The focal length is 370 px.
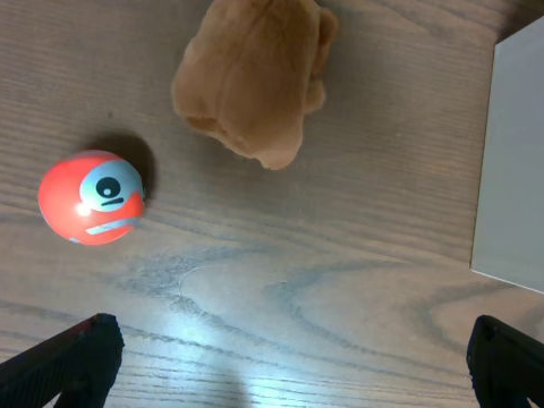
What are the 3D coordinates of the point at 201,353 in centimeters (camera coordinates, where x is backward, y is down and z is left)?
(-27.6, 11.1, 5.2)

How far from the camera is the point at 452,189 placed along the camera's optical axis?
0.289 metres

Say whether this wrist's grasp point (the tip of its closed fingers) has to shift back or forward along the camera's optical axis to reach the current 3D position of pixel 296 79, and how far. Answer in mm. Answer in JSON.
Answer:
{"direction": "forward", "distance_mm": 115}

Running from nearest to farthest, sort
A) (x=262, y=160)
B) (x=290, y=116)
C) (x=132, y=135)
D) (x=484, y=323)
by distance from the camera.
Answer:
1. (x=484, y=323)
2. (x=290, y=116)
3. (x=262, y=160)
4. (x=132, y=135)

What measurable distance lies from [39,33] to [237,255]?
0.208 metres

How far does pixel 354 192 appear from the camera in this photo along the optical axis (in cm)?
28.3

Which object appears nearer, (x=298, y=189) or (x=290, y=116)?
(x=290, y=116)

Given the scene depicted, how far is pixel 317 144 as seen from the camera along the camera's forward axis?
11.01 inches

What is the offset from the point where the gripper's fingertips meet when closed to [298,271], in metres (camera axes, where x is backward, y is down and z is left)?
(-0.185, 0.018, -0.017)

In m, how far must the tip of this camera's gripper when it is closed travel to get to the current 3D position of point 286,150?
0.158

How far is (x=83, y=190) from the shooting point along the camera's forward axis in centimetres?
21.1

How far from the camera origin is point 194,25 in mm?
270

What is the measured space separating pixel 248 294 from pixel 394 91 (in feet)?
0.634

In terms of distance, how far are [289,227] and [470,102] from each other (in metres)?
0.179

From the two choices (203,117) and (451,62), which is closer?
(203,117)

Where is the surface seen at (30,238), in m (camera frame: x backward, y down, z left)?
(-0.264, 0.024, 0.168)

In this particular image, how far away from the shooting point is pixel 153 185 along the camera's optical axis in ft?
0.886

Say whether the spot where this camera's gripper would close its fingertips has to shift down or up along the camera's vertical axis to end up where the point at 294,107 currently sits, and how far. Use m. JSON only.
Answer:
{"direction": "up", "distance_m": 0.091}

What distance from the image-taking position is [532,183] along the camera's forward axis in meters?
0.223

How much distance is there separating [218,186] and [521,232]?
209 mm

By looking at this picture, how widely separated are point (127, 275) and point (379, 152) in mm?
209

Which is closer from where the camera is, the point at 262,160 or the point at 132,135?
the point at 262,160

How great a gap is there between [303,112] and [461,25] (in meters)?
0.171

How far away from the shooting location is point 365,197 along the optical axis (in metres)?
0.284

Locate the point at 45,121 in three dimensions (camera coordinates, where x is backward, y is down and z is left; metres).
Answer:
(-0.263, -0.057, 0.157)

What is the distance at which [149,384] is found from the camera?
27.3cm

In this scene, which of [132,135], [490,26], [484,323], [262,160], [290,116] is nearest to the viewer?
[484,323]
